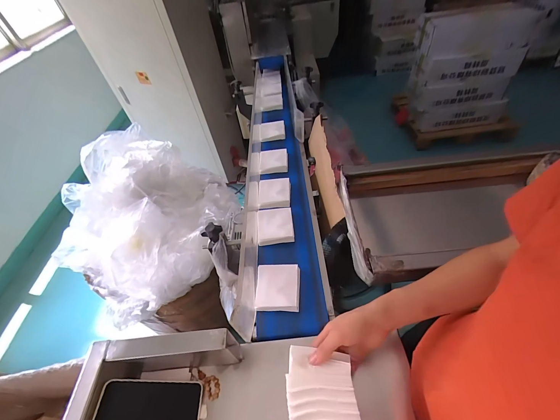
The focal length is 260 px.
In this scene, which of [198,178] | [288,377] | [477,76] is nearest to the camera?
[288,377]

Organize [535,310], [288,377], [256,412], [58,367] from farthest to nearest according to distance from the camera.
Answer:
[58,367] → [256,412] → [288,377] → [535,310]

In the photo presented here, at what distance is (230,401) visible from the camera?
0.448m

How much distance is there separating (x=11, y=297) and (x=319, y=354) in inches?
80.03

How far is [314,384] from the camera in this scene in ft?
1.226

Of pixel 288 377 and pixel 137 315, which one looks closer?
pixel 288 377

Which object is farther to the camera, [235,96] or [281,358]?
[235,96]

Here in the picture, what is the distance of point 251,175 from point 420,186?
48.8 centimetres

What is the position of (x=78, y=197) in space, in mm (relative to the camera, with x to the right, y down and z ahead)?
(-783, -48, 1011)

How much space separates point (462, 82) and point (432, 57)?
316 mm

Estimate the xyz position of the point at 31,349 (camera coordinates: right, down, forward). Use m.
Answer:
(-1.474, 0.825, 1.541)

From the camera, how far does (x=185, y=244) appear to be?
30.61 inches

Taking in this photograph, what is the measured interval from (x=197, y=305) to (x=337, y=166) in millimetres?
1297

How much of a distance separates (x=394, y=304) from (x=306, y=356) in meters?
0.162

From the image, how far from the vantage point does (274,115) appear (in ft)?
3.620

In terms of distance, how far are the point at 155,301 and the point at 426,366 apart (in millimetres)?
703

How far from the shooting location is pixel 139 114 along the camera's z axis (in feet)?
6.197

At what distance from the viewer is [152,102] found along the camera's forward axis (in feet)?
5.670

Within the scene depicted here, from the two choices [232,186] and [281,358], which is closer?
[281,358]

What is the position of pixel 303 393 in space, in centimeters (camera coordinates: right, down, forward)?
(3.4, 25.9, 36.7)

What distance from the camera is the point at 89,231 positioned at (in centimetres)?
93.8

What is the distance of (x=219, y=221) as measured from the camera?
2.740 ft

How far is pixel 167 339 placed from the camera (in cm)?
42.7
